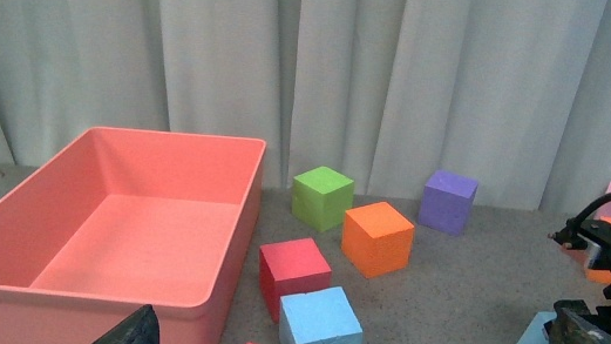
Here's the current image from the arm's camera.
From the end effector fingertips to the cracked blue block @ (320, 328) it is 30.9 cm.
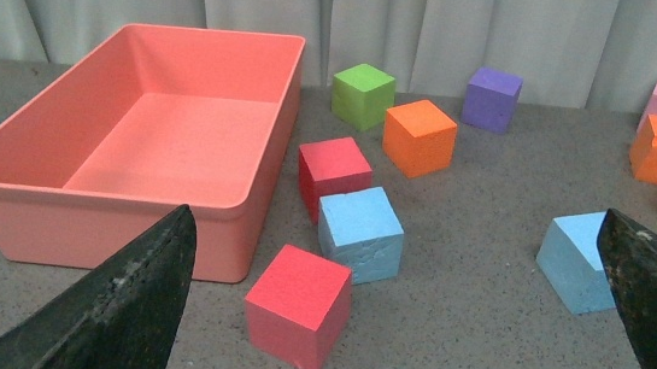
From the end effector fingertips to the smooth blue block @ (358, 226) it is 31.4 cm.
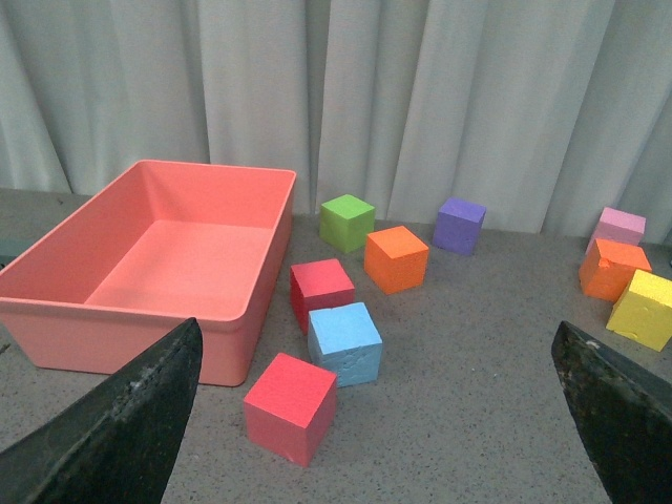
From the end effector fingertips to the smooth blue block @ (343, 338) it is 31.0 cm.
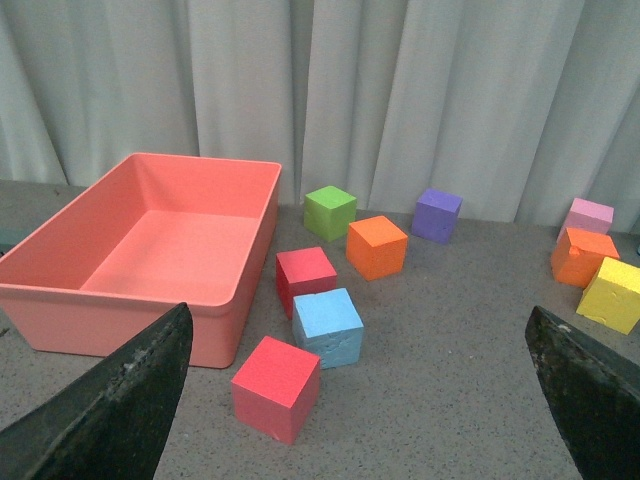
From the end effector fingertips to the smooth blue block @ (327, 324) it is 30.8 cm.
